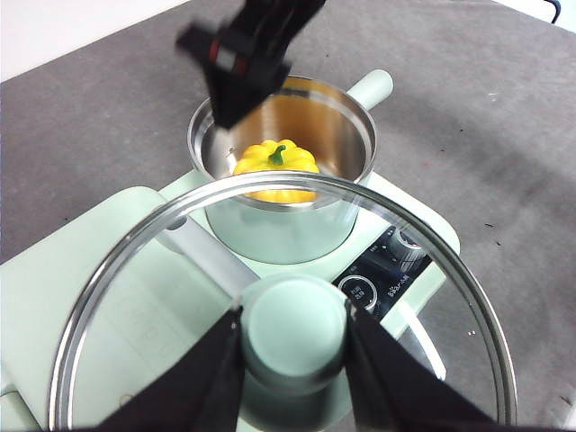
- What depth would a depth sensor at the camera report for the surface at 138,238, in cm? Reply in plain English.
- The z-distance from the camera to the surface at 138,238 is 16.6 centimeters.
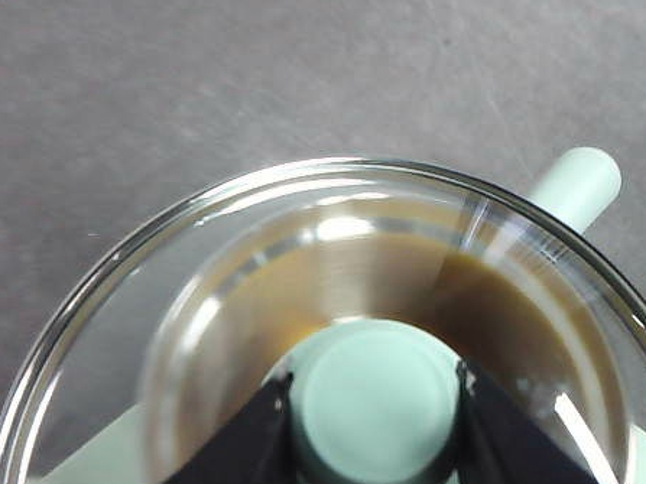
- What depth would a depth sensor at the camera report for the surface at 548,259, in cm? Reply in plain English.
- The z-distance from the camera to the surface at 548,259 is 18.5 centimeters.
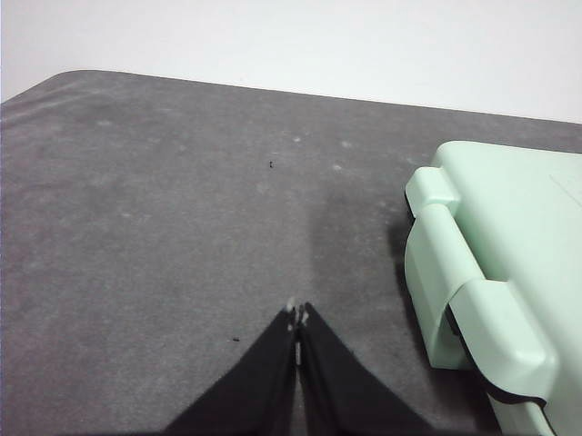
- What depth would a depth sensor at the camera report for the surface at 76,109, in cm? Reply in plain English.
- The z-distance from the camera to the surface at 76,109 is 52.6 centimeters.
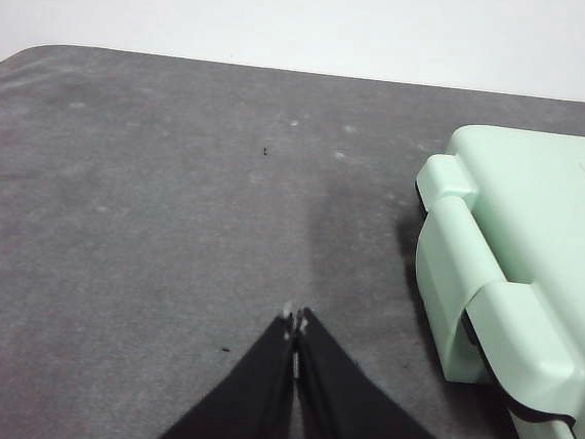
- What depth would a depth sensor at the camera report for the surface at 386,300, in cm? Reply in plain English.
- The z-distance from the camera to the surface at 386,300 is 29.7 centimeters.
